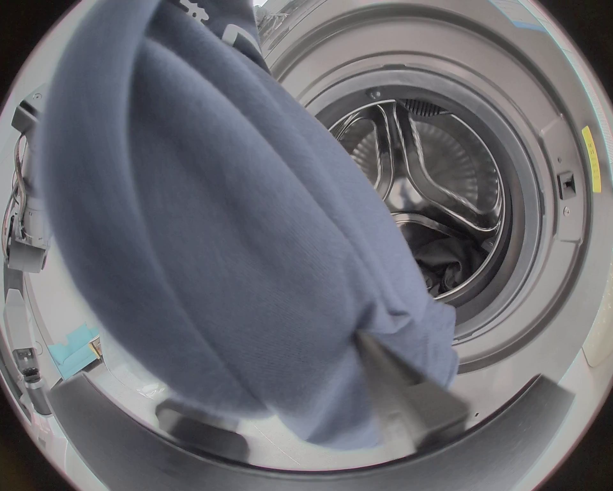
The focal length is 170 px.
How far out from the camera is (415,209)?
0.36 m

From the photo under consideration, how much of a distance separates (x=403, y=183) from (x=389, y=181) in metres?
0.04

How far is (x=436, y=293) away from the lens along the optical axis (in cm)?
22.9

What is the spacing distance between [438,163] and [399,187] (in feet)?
0.36

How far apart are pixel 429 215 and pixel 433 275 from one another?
172 mm

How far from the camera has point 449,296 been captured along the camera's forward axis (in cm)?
19.1

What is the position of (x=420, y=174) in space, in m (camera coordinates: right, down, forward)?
(0.261, -0.160, 0.316)

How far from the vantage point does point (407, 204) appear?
1.194ft

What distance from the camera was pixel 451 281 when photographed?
0.22 m

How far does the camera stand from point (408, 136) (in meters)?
0.30

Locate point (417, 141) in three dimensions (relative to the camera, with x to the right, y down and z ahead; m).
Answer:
(0.246, -0.230, 0.291)

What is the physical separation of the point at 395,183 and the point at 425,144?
11.5 cm

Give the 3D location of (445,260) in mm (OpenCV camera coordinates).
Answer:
(237, 27, 233)

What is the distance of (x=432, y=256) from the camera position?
263 millimetres

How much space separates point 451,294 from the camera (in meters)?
0.19

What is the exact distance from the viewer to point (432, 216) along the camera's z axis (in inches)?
13.30
